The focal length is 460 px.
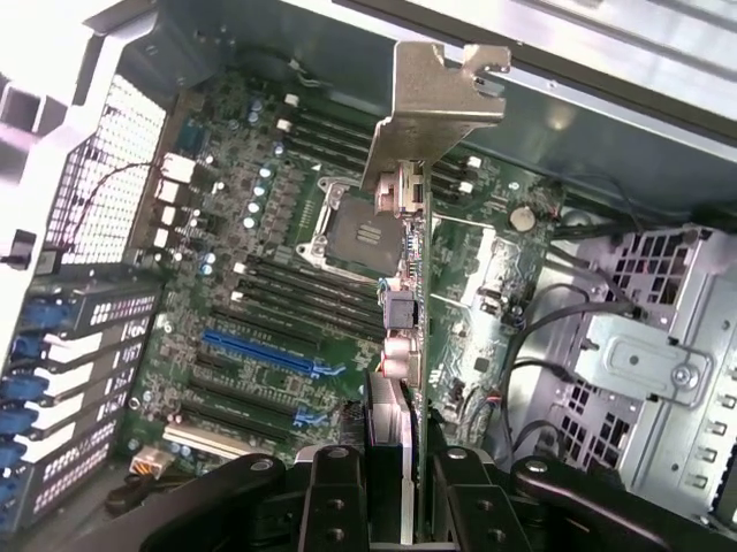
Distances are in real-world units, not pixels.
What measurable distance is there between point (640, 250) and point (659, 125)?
0.530ft

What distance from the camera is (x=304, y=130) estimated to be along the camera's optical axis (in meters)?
0.35

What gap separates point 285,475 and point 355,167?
29.2cm

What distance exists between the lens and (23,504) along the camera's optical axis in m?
0.26

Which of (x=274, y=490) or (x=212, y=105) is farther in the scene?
(x=212, y=105)

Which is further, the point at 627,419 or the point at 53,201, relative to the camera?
the point at 627,419

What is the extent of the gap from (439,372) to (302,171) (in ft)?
0.64

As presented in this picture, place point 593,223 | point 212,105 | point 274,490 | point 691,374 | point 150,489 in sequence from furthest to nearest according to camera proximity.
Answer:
point 593,223
point 212,105
point 150,489
point 691,374
point 274,490

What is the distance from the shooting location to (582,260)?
385mm

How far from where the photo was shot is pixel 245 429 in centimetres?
36.3

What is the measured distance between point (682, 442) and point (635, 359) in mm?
67

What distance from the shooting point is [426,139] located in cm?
11.1

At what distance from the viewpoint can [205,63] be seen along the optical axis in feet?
0.96

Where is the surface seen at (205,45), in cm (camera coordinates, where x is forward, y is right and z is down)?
(27.9, -10.1, -14.7)

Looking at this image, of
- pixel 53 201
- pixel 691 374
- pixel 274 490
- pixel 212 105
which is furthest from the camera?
pixel 212 105

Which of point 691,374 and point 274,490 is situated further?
point 691,374

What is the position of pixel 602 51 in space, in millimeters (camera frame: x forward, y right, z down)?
(377, 198, -194)

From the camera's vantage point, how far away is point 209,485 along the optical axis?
0.09 m

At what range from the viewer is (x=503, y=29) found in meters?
0.37

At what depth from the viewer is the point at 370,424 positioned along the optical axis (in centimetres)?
13.1

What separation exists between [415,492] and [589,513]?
0.04 m

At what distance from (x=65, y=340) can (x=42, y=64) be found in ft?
0.85

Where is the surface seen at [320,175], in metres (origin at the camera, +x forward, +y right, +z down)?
(0.360, -0.037, -0.084)
